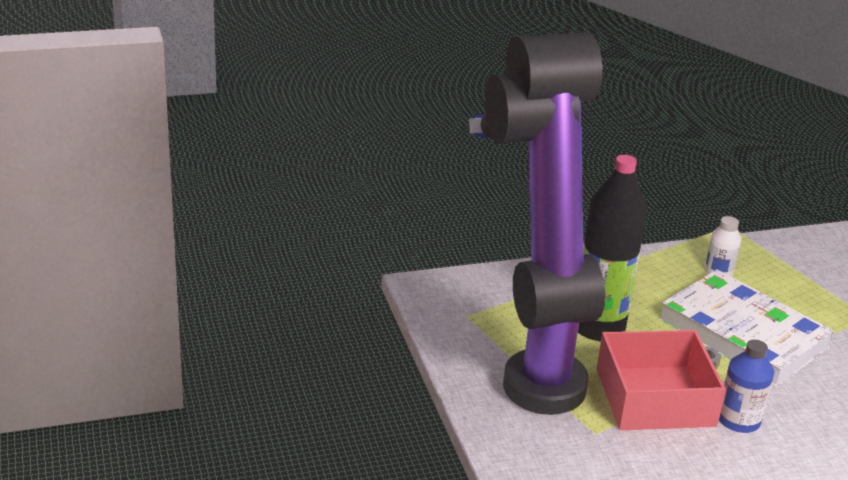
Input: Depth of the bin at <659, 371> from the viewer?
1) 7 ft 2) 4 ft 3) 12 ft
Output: 1)
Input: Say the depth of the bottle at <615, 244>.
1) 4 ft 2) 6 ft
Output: 2)
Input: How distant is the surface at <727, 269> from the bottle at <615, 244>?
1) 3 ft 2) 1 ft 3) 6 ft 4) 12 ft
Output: 2)
